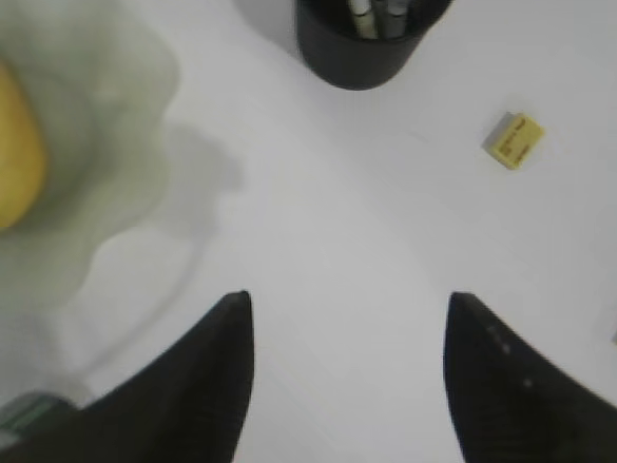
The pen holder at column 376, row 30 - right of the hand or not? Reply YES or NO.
YES

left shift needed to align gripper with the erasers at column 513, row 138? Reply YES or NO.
NO

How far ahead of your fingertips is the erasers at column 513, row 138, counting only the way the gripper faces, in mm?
231 mm

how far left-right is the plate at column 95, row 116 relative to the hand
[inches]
left: 6.1 in

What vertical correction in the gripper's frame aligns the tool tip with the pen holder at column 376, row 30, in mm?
up: 55 mm

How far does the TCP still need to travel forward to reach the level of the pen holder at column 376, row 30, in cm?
22.0 cm

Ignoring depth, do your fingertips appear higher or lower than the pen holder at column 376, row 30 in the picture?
lower

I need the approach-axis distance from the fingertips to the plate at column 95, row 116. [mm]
222 mm

